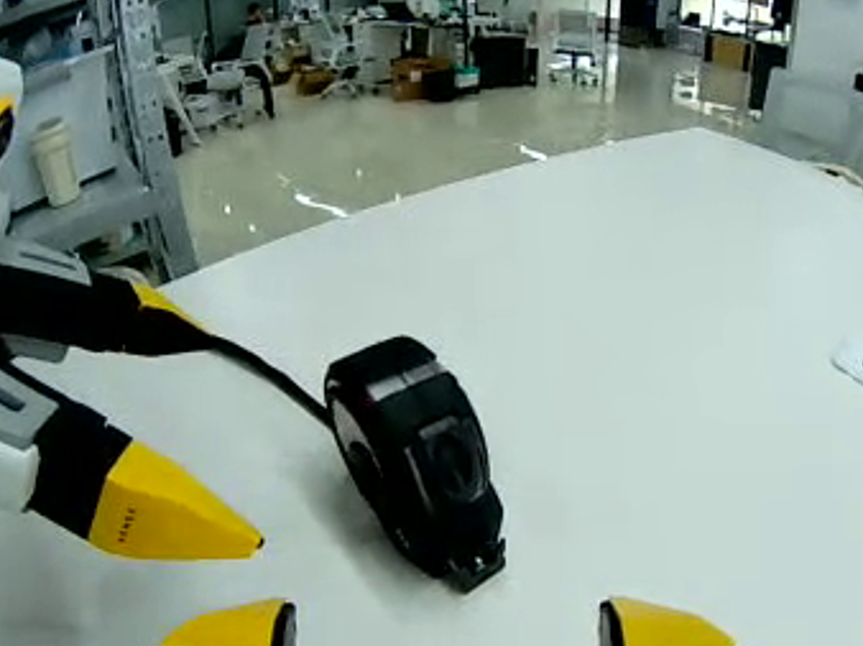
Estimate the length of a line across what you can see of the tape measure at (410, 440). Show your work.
Real span ≈ 11.1 cm
Edges: (365, 349), (480, 579)
Span in pixels = √((480 - 365)² + (579 - 349)²) = 257 px
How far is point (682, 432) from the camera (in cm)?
29.6
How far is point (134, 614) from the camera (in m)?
0.202
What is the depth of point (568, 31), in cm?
485.7
